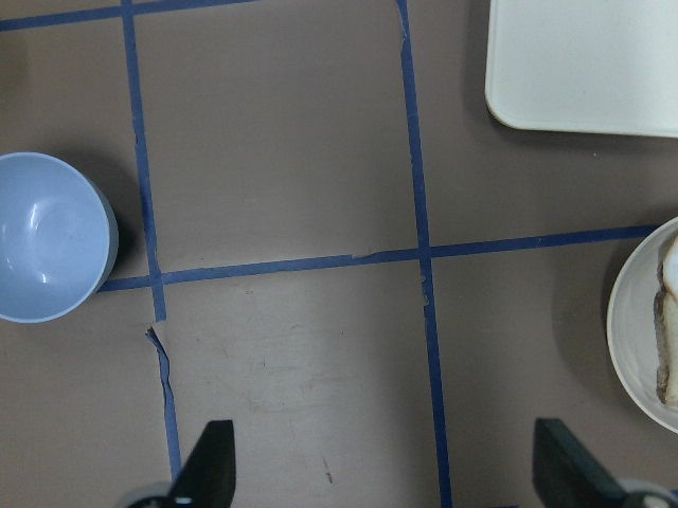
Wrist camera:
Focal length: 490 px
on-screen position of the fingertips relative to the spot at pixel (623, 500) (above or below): above
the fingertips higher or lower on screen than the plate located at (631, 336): lower
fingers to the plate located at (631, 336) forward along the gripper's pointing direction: 10 inches
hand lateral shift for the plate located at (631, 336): right: 9 inches
